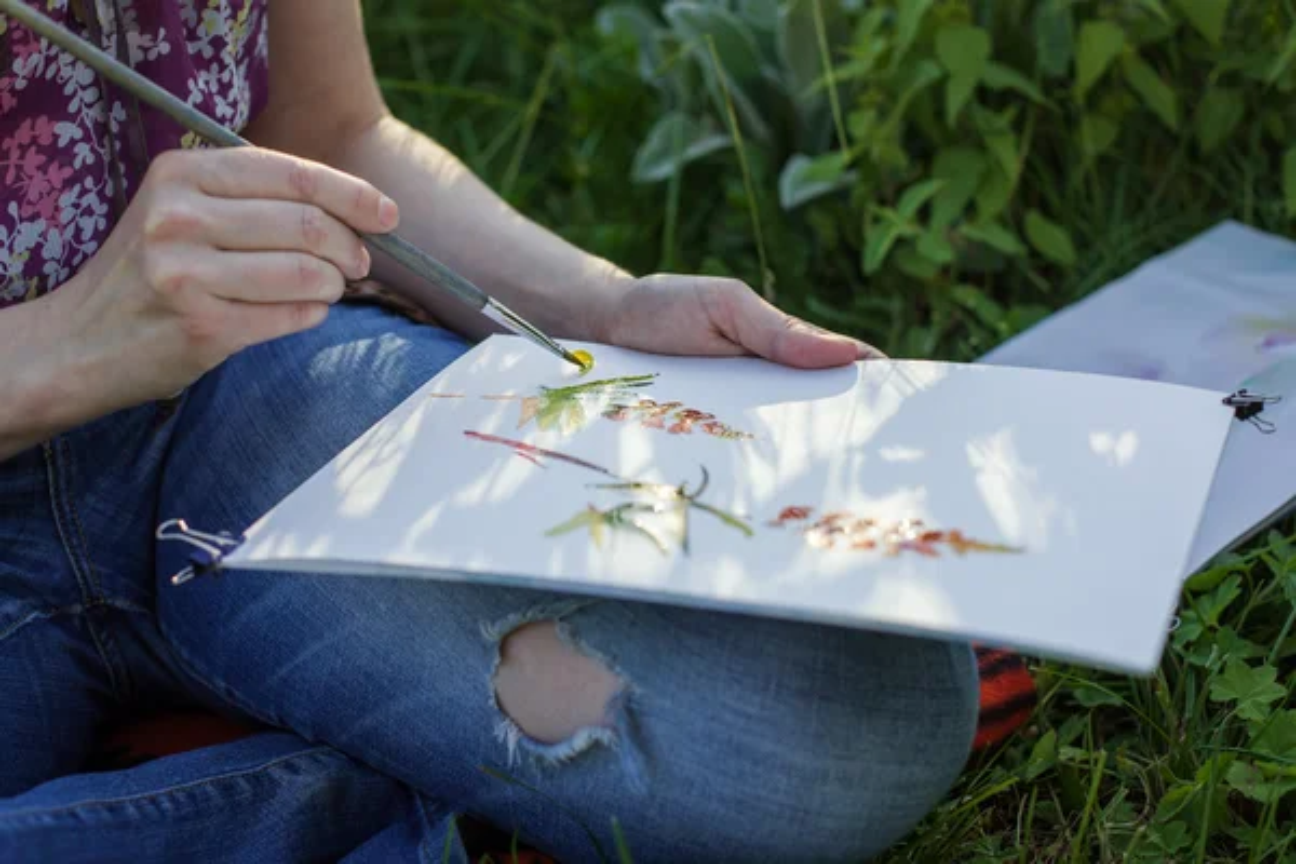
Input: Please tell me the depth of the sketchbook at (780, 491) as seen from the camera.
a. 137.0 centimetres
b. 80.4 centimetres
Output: b
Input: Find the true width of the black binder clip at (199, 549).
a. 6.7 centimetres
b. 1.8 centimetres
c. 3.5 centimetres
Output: b
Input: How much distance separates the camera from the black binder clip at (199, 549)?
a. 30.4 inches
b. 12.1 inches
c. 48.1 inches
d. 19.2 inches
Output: a
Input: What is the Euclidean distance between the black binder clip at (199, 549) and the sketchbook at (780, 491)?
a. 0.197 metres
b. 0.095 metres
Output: a
